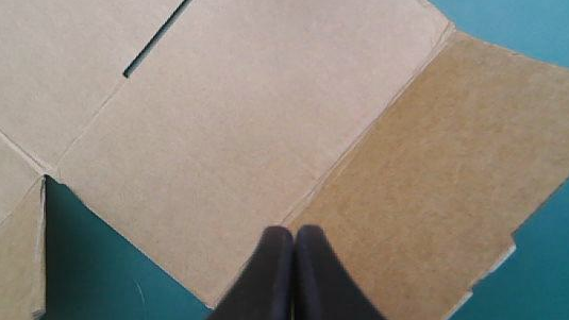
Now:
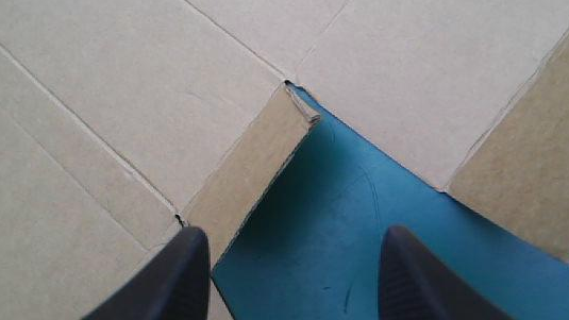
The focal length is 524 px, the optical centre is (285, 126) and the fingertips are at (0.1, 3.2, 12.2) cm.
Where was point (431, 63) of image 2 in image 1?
[211, 163]
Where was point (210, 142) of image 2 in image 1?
out of view
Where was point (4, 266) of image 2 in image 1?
out of view
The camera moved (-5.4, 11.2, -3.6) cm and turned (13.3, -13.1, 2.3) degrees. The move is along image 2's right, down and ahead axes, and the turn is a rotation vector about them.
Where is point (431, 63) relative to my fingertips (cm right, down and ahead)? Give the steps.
Match in image 1: (211, 163)
Lens distortion: small
Without the rotation = (211, 163) rotated by (-13.3, 13.1, -2.3) degrees = (335, 290)
Shift in y = 290 - 63 = 227 px
Pixels from centre = 290 - 126 = 164 px
Depth = (focal length * move down - pixels from centre * move ahead) / shift = (524 * 11.2 - 164 * (-3.6)) / 227 = (5868.8 - (-590.4)) / 227 = 6459.2 / 227 = 28.5 cm
Right of the camera = (x - centre x) * depth / focal length = (431 - 285) * 28.5 / 524 = 7.9 cm
Down from the camera = (y - centre y) * depth / focal length = (63 - 126) * 28.5 / 524 = -3.4 cm
Offset = (right, down, depth) - fingertips = (7.9, -3.4, 28.5) - (0.1, 3.2, 12.2) = (7.8, -6.6, 16.3) cm
Between the fingers? no
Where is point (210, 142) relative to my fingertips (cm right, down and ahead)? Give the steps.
Match in image 1: out of view, so can't triangulate
Depth by eye ≈ 30.1 cm
Right of the camera = (x - centre x) * depth / focal length = (210 - 285) * 30.1 / 524 = -4.3 cm
Down from the camera = (y - centre y) * depth / focal length = (142 - 126) * 30.1 / 524 = 0.9 cm
Offset = (right, down, depth) - fingertips = (-4.3, 0.9, 30.1) - (0.1, 3.2, 12.2) = (-4.4, -2.3, 17.9) cm
Between the fingers? no
